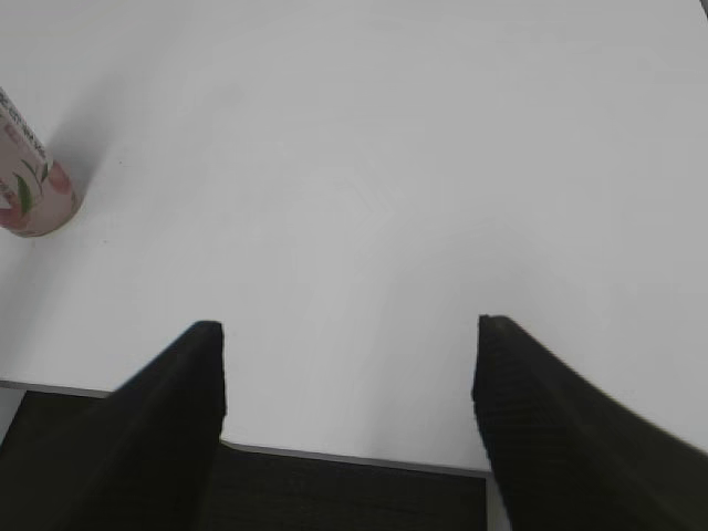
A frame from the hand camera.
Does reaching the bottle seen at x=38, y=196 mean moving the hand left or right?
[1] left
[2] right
1
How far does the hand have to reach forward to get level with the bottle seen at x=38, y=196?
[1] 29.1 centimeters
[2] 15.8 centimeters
1
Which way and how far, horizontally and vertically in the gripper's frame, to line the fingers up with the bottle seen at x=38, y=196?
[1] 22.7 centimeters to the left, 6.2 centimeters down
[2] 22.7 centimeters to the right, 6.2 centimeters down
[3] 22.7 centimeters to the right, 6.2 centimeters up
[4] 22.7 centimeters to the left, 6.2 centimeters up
1
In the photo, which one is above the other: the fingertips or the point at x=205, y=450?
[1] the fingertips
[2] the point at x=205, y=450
1
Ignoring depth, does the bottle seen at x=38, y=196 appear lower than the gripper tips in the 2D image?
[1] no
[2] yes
1
